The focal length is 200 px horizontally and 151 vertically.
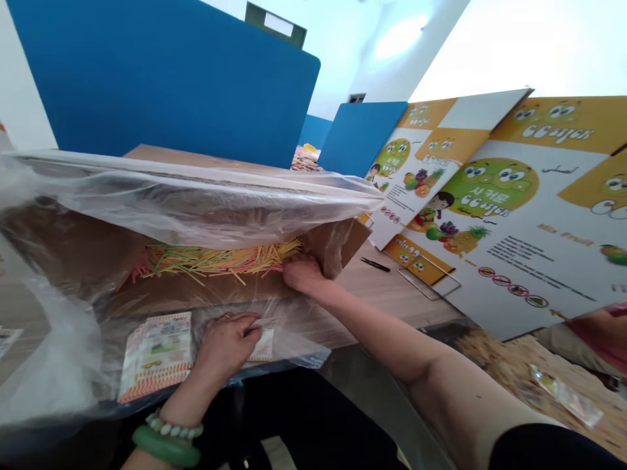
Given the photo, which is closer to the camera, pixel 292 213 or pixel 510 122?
pixel 292 213

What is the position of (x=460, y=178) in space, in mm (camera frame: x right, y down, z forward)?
(403, -208, 597)

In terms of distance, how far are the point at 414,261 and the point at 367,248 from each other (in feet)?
0.56

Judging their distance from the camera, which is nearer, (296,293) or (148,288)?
(148,288)

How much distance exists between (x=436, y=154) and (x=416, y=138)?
0.15 m

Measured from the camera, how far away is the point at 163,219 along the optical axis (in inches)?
5.95

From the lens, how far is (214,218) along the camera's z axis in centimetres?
16.8

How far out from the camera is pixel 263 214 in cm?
18.9

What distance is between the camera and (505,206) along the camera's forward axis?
52.3cm

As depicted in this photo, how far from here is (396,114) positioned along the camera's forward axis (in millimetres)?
1101

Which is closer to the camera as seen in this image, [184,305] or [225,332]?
[225,332]

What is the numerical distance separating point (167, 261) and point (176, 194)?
1.188 feet

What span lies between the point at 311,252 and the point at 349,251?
135 millimetres

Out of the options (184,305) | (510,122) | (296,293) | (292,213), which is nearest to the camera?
(292,213)

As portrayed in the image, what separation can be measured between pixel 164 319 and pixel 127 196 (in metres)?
0.31

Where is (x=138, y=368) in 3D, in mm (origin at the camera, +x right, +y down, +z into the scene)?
(-233, 236, 252)

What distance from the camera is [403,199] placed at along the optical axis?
2.381ft

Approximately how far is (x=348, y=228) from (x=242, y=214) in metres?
0.24

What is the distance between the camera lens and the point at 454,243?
61.4 centimetres

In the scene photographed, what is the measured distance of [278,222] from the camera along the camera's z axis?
217mm

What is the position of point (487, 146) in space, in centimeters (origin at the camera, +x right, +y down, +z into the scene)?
(41.9, -28.7, 52.8)

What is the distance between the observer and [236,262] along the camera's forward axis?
47.4 centimetres

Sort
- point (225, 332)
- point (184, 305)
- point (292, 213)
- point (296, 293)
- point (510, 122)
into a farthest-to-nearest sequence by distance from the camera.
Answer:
point (510, 122)
point (296, 293)
point (184, 305)
point (225, 332)
point (292, 213)
